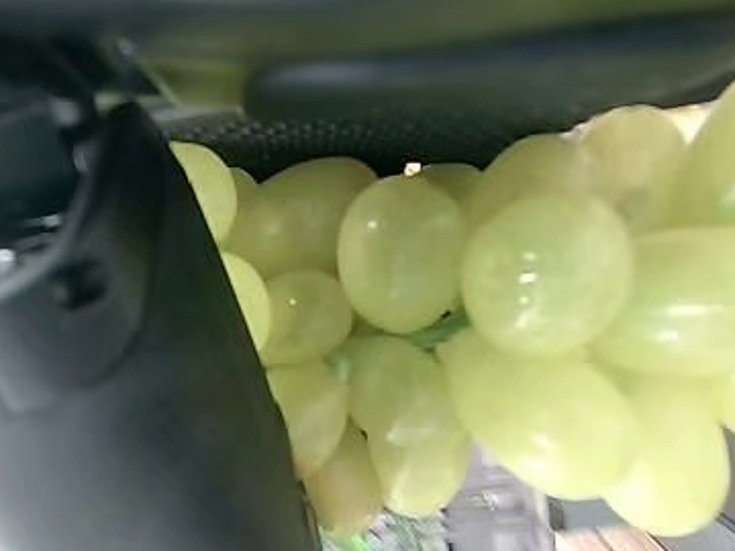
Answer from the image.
the point at x=531, y=292 z-depth: 82 mm
front-most of the point at x=278, y=45, the point at x=295, y=435: the point at x=278, y=45
lens-to-point at x=331, y=331 distance: 98 mm
depth of the point at x=638, y=503: 96 mm
point-to-point distance the point at x=638, y=503–the point at x=295, y=435: 53 mm
camera-to-point at x=125, y=464 distance: 52 mm
the point at x=133, y=237 camera distance: 51 mm
